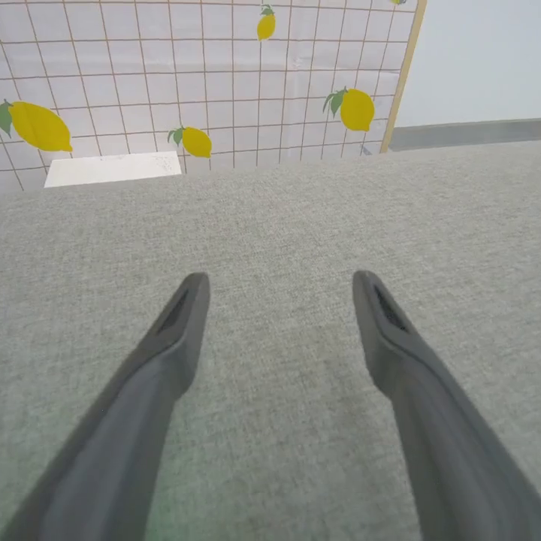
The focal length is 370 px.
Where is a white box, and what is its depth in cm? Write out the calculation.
Pixel: (114, 170)
Opposite edges: (48, 174), (178, 162)
Size in the image = √((178 - 48)² + (174 - 162)²) = 131 px
Actual size ≈ 20.8 cm
Distance from the camera = focal length · actual size / size in the image = 370 · 20.8 / 131 = 58.7 cm
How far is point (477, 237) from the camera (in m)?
0.172
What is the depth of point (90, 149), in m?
0.618
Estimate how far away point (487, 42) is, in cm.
88.1
